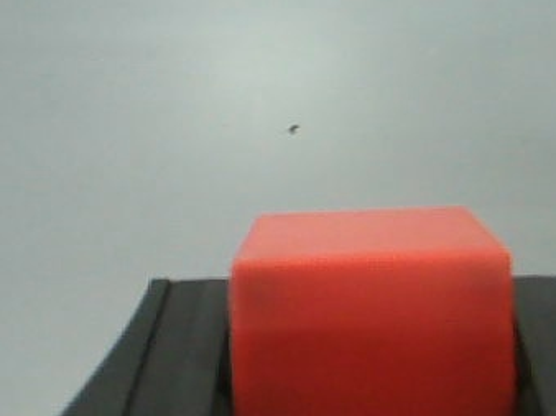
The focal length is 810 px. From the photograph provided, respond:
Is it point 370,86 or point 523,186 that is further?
point 370,86

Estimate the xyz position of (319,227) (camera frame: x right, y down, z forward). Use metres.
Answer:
(0.006, 0.003, 0.110)

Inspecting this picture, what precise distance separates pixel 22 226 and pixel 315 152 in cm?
50.2

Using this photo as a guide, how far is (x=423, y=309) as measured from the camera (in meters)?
0.099

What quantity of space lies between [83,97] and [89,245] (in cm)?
33.9

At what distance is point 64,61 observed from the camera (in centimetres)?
164.7

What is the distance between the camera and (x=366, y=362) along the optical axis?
100 millimetres

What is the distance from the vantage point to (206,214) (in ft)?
4.552

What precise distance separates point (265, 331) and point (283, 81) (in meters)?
1.439

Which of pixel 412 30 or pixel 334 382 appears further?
pixel 412 30

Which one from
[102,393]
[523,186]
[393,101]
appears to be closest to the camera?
[102,393]

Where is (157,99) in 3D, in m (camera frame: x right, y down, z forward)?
(-0.226, -0.205, 1.550)

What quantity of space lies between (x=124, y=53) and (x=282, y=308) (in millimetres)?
1594

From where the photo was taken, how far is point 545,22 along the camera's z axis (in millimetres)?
1470

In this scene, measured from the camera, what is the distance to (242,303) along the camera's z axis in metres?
0.099

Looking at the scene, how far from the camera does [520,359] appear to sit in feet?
0.332

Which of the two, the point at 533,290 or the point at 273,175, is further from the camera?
the point at 273,175

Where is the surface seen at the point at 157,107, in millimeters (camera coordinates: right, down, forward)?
(-224, -188, 1537)

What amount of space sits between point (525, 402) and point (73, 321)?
4.184ft

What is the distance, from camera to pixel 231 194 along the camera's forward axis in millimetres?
1400

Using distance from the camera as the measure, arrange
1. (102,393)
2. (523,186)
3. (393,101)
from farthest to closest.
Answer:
(393,101) > (523,186) > (102,393)

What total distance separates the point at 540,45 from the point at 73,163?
0.872 m

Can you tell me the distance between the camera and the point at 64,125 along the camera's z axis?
155.3cm
